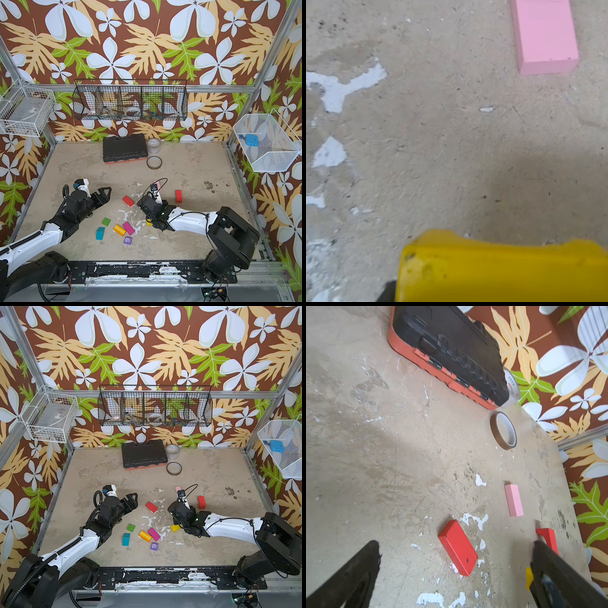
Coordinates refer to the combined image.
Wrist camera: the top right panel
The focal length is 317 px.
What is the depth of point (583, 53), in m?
0.178
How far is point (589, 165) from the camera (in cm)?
16.0
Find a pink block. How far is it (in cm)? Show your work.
Pixel: (544, 15)
Edge pixels: (514, 18), (571, 10)
Apparent size = sqrt((571 - 514)^2 + (18 - 10)^2) = 58 px
Actual size ≈ 3.1 cm
Distance = focal length * actual size / apparent size = 317 * 3.1 / 58 = 16.9 cm
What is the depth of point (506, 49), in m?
0.176
